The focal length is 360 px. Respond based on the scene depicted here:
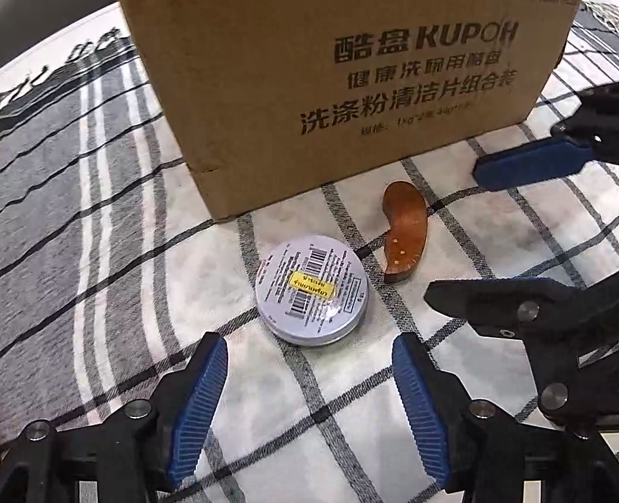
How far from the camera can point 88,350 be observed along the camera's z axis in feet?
0.531

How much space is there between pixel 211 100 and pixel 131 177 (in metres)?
0.123

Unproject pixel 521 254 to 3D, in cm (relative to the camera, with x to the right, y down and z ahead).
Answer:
(11.7, 0.2, 17.6)

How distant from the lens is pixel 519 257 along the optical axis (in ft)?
0.576

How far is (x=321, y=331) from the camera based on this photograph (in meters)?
0.145

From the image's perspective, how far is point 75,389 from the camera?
0.151 meters

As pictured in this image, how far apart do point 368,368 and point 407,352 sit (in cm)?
5.8

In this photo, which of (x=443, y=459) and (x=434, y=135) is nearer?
(x=443, y=459)

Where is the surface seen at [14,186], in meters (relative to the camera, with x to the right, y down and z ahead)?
(-0.245, -0.054, 0.224)

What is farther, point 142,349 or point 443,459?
point 142,349

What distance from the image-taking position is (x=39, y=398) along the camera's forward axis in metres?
0.148

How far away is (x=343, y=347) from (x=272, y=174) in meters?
0.089

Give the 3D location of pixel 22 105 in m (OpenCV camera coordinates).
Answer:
(-0.321, -0.163, 0.286)

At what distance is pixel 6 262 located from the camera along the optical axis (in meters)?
0.189

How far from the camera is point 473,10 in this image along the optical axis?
0.393 feet

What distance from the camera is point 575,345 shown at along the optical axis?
0.241 feet

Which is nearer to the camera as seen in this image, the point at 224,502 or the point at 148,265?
the point at 224,502

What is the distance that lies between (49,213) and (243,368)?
0.587 ft

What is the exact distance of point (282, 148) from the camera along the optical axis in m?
0.160

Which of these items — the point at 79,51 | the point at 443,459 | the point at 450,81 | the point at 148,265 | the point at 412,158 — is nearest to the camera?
the point at 443,459

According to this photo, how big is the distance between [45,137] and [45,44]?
0.959ft

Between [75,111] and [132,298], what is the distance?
21.2 centimetres

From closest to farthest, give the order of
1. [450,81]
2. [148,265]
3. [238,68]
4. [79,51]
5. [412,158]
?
[238,68]
[450,81]
[148,265]
[412,158]
[79,51]
